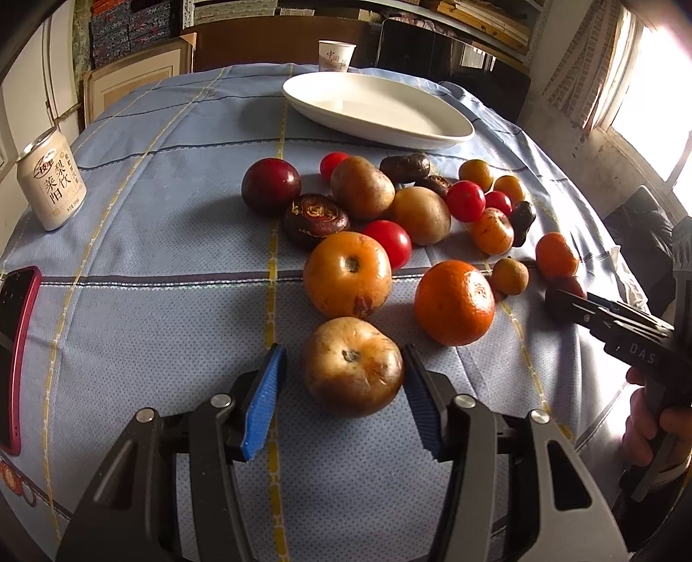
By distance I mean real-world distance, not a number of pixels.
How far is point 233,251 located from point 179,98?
39.1 cm

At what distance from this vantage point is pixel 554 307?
16.0 centimetres

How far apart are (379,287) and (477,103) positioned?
2.178 feet

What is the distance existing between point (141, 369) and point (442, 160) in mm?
336

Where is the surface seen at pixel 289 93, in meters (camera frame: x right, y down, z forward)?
(-0.059, -0.213, 0.235)

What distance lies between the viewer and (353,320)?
0.113 metres

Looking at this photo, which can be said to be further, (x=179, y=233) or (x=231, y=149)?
(x=231, y=149)

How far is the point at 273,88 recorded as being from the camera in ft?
1.127

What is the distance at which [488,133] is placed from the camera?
14.21 inches

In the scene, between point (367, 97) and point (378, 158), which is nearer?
point (378, 158)

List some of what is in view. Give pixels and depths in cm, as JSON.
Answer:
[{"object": "brown russet apple", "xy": [353, 372], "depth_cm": 9.7}, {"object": "blue checked tablecloth", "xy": [173, 225], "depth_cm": 16.0}, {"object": "empty white oval dish", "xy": [450, 130], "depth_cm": 30.6}]

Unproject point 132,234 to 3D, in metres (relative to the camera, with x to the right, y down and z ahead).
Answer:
(-0.156, -0.038, 0.150)

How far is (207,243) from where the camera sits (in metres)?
0.156

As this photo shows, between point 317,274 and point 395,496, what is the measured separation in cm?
10.9

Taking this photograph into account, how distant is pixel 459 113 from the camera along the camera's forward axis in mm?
310

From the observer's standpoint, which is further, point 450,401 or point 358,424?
point 358,424

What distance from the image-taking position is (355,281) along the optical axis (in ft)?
0.396

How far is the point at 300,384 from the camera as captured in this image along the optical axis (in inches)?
4.63
